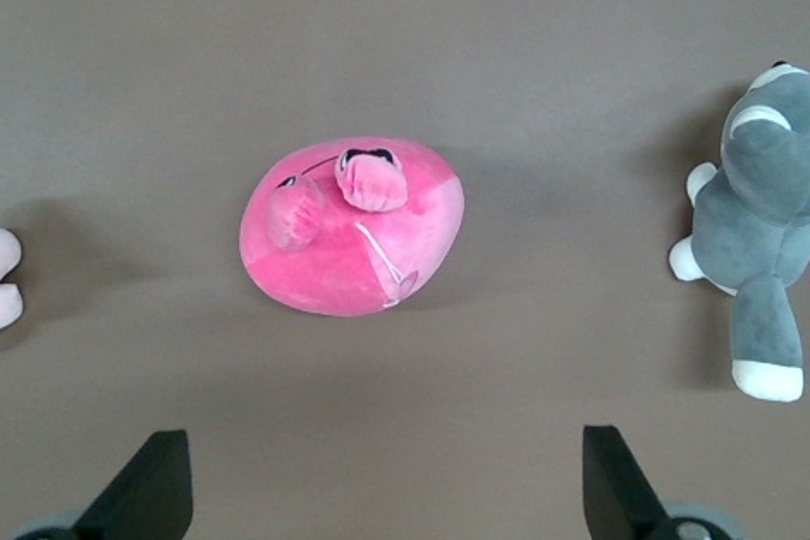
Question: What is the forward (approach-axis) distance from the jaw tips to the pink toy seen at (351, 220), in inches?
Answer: 13 in.

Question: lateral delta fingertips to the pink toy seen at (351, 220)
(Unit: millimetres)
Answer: 44 mm to the left, roughly.

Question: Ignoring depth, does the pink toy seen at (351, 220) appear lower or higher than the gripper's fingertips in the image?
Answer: In the image, the pink toy seen at (351, 220) appears higher than the gripper's fingertips.

